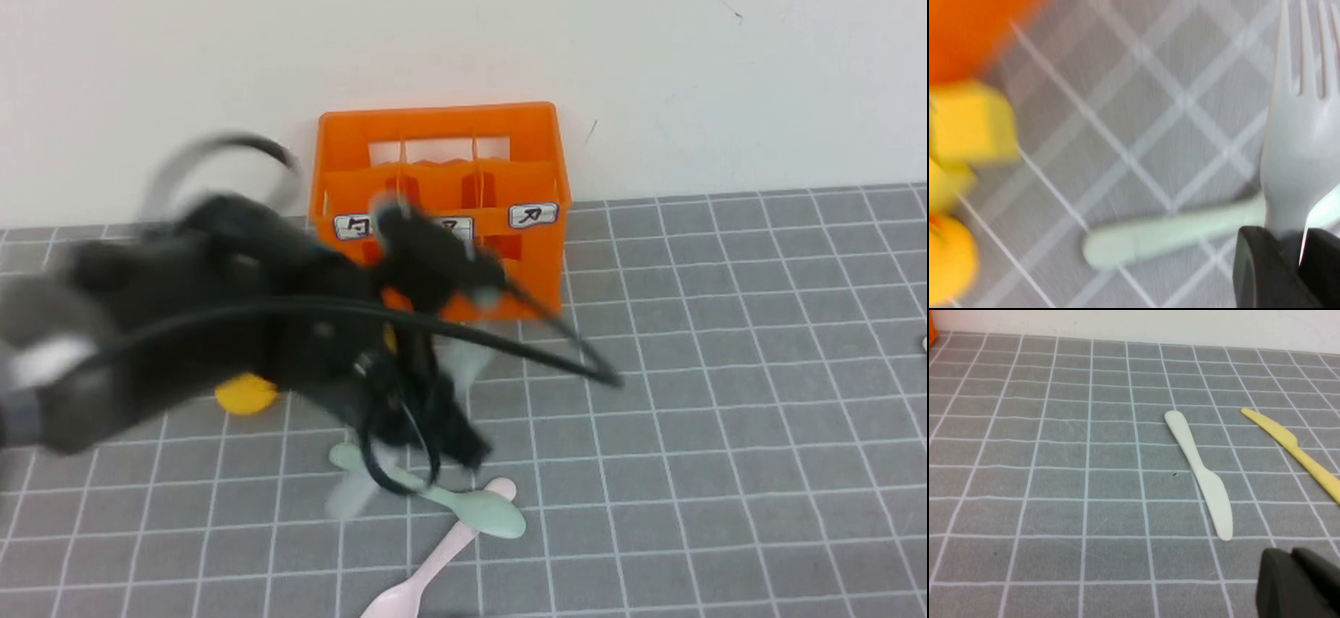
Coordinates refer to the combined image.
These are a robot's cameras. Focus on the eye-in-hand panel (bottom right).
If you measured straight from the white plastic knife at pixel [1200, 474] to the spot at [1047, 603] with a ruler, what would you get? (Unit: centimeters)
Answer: Somewhere around 18.0 cm.
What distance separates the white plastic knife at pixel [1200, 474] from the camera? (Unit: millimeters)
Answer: Somewhere near 363 mm.
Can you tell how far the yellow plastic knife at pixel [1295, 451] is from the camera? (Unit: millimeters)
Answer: It's 399 mm away.
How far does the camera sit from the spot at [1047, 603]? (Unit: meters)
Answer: Close to 0.258 m.
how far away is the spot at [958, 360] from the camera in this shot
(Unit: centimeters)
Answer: Depth: 47.7 cm.
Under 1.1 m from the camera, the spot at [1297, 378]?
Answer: Yes.
